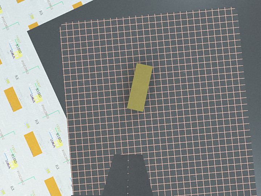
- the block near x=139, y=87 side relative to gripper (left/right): right
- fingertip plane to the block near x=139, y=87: 27.3 cm
